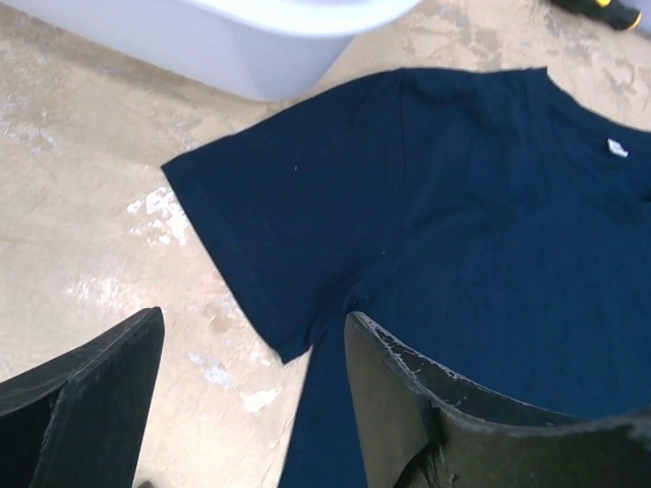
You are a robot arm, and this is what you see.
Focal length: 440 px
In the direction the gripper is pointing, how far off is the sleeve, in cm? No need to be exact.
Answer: around 18cm
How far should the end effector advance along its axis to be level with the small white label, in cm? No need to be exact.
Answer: around 26cm
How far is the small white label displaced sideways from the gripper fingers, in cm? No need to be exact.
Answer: 33cm right
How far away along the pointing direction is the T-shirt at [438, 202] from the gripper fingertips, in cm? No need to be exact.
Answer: around 19cm
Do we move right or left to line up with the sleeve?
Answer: right
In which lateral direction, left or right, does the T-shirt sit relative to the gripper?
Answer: right
